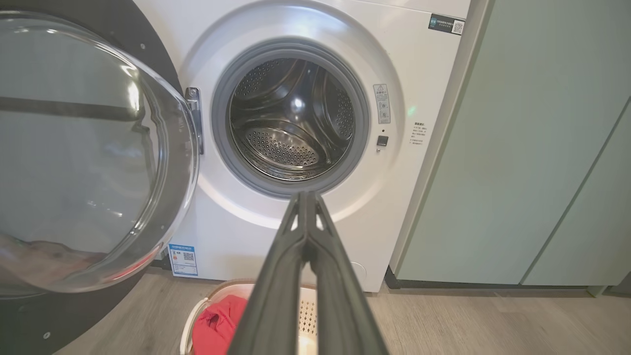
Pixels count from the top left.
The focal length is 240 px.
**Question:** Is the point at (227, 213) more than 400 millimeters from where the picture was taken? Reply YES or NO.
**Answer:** YES

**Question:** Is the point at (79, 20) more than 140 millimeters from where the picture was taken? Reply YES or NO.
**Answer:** YES

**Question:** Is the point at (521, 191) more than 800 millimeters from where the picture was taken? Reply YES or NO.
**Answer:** NO

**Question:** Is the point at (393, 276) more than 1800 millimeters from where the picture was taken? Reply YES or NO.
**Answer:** NO

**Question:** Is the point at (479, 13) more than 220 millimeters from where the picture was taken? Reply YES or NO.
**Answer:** YES

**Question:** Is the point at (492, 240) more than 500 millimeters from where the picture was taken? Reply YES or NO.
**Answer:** YES

